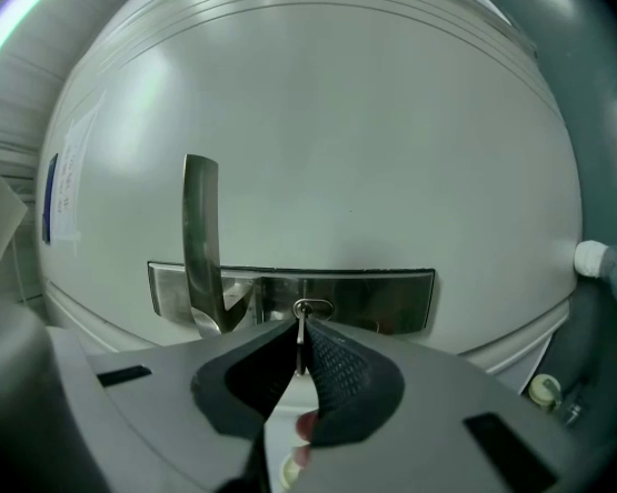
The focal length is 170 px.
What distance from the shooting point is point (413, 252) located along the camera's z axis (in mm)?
155

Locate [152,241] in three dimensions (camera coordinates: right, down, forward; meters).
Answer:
(-0.187, -0.003, 0.159)

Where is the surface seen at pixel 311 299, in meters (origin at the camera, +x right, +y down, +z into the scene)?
(0.003, 0.049, 0.154)

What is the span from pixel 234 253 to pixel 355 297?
0.12 metres

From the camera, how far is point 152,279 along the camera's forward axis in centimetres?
16.0

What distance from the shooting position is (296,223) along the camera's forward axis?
15.4 cm

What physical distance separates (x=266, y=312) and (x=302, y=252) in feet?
0.22

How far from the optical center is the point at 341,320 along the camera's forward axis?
6.16 inches

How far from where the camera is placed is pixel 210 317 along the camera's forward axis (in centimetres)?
10.0

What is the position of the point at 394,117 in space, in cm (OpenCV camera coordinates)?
(9.3, -13.8, 14.1)

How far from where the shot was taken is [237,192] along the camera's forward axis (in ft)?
0.50

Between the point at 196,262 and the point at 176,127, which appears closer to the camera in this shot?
the point at 196,262

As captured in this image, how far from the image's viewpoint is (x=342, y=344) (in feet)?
0.24

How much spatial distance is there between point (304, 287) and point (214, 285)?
0.08 meters

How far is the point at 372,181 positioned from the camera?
0.488 ft

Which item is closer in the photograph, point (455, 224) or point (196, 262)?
point (196, 262)

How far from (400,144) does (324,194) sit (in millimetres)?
99

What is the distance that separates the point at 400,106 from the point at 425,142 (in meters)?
0.05

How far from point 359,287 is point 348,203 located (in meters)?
0.08

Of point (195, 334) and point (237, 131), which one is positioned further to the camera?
point (195, 334)

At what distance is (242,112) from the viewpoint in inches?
5.63
